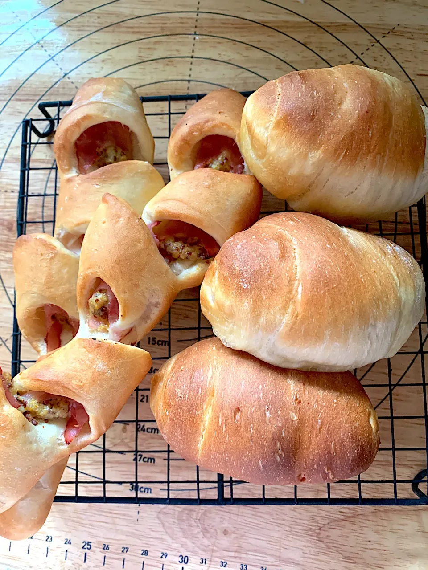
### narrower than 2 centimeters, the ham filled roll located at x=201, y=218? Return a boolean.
False

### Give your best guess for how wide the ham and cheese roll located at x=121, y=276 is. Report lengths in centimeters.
Close to 4.8 centimeters.

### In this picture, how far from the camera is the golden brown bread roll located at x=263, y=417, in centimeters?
Depth: 29.1 centimeters.

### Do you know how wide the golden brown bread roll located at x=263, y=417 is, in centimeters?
Something like 5.5 centimeters.

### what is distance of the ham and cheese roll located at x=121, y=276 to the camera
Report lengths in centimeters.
The depth is 30.3 centimeters.

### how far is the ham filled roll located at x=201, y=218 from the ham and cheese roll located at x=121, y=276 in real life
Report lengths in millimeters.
Estimated: 48 millimeters.

